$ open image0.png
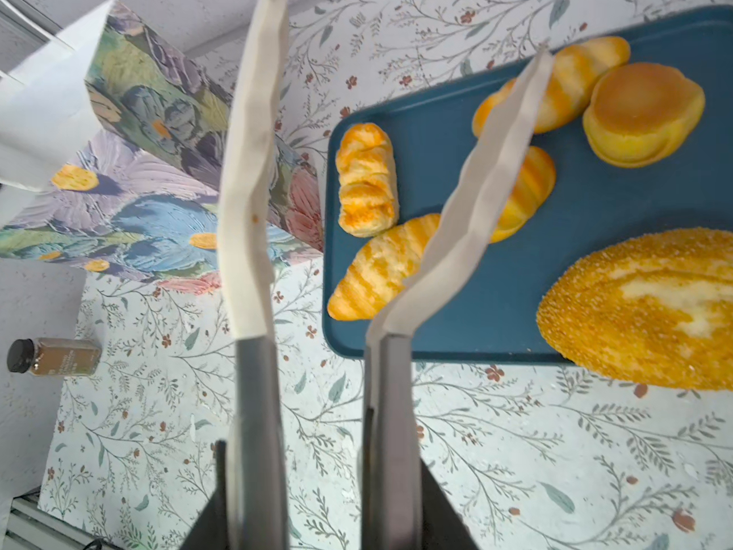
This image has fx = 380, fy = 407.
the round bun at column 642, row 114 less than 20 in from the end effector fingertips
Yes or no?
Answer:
yes
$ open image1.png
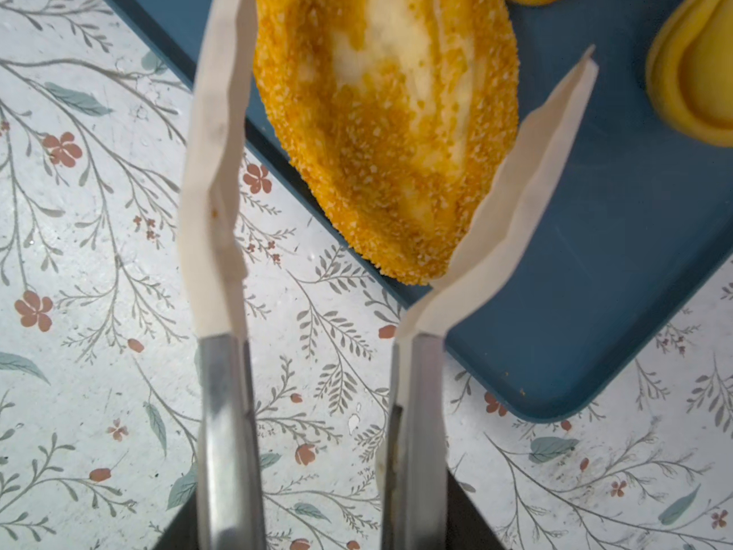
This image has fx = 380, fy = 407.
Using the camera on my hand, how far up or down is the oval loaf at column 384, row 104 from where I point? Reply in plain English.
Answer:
About 2.9 in up.
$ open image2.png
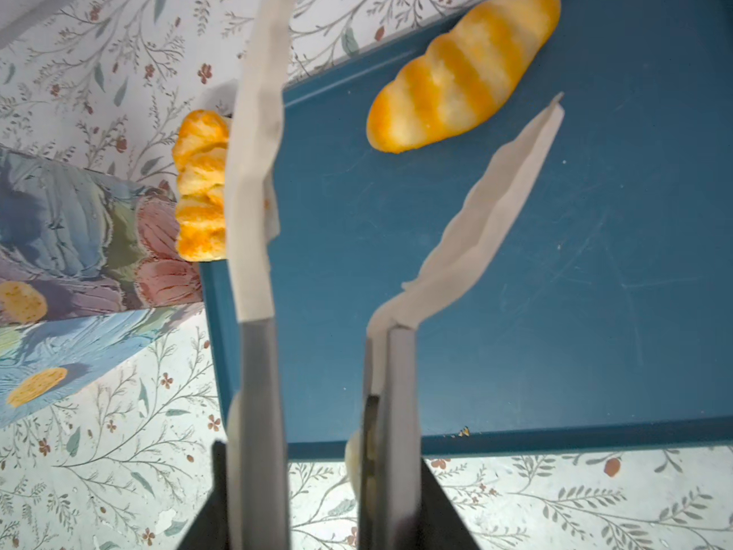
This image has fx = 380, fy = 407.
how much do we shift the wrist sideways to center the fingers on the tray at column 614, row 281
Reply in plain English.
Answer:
That's 6.8 in to the right.
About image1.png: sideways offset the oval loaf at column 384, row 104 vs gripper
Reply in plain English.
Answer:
Estimate: 0.8 in to the right.
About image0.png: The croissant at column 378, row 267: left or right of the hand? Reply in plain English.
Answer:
Hmm, right.
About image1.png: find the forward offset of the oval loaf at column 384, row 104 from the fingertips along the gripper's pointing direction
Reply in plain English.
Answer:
Looks like 3.3 in.
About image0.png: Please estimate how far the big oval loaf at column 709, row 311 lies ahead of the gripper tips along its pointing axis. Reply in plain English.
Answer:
About 5.0 in.
